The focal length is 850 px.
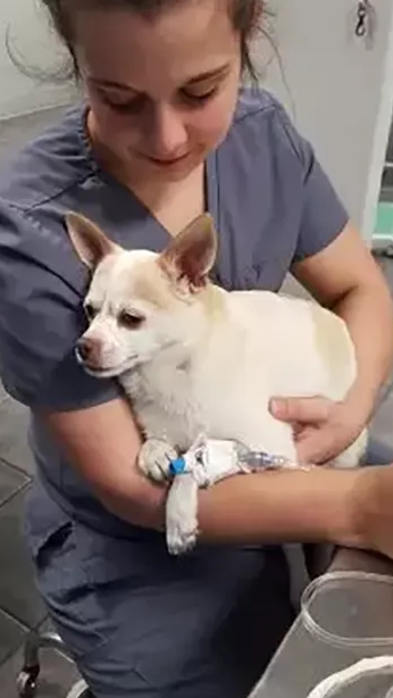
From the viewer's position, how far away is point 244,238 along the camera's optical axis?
0.80 metres

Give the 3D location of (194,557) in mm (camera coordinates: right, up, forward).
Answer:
(-2, -186, 772)

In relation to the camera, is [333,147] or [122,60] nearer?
[122,60]

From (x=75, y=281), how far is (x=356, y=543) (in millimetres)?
294

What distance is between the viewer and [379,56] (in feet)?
7.09

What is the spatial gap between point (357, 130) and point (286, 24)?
0.34m

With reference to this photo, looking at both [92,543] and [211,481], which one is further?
[92,543]

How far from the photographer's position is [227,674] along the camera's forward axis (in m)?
0.74

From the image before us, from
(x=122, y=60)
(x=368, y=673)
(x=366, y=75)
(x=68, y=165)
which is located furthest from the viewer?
(x=366, y=75)

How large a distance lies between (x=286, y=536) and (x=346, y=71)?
184 centimetres

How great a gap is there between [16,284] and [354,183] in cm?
185

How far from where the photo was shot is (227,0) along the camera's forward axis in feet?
2.07

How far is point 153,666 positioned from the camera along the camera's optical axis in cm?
74

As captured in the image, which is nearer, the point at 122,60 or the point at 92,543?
the point at 122,60

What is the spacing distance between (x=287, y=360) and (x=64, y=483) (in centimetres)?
24

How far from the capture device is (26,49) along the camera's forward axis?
432 centimetres

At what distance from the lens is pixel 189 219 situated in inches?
30.5

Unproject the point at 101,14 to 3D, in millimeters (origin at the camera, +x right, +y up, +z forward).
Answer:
(-68, 240, 599)

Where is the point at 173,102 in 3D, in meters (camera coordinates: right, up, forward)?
(-0.02, 0.19, 0.64)

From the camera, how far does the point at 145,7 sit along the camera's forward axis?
588mm

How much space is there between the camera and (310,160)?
0.86m

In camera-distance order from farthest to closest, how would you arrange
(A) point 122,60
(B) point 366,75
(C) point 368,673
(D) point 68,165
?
(B) point 366,75 > (D) point 68,165 > (A) point 122,60 > (C) point 368,673

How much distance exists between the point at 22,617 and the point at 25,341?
87 cm
